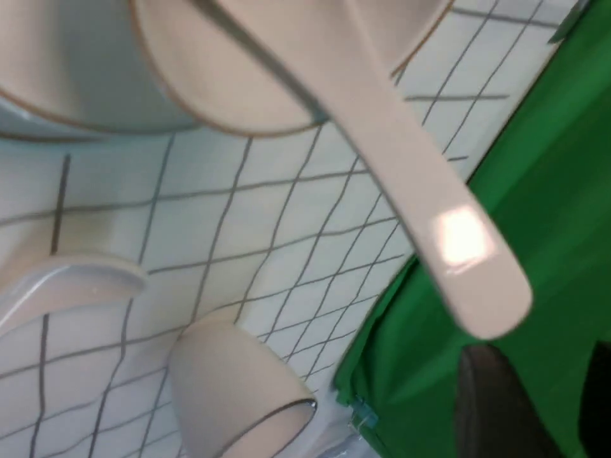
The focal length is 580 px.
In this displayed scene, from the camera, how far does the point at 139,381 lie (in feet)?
1.183

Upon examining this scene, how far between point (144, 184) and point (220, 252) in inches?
3.00

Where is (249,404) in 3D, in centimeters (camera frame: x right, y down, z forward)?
(-3.0, 9.3, 30.7)

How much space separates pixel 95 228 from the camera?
0.249 m

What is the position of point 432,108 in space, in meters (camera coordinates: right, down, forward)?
(0.074, -0.070, 0.333)

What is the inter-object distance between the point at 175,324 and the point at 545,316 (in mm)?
244

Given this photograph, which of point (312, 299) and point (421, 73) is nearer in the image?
point (421, 73)

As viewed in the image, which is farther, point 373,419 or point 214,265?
point 373,419

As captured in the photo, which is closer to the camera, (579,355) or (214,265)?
(214,265)

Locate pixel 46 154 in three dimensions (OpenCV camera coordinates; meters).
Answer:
(-0.092, -0.026, 0.212)

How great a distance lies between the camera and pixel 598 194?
34.9 cm

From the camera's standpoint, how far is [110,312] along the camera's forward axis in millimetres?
295

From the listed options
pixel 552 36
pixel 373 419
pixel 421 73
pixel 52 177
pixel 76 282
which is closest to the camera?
pixel 52 177

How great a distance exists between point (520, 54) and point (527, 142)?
5.8 cm

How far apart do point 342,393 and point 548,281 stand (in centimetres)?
26.9

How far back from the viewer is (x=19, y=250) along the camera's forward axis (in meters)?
0.235

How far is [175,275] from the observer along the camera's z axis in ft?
0.997

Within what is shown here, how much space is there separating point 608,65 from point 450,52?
0.104m

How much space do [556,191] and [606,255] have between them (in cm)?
5.0

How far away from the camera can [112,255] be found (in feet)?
0.863

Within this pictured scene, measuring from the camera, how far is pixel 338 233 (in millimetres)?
372

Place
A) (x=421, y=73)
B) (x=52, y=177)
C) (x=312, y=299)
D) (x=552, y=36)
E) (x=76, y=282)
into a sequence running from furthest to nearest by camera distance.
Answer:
(x=312, y=299), (x=552, y=36), (x=421, y=73), (x=76, y=282), (x=52, y=177)

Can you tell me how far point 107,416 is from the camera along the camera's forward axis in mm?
368
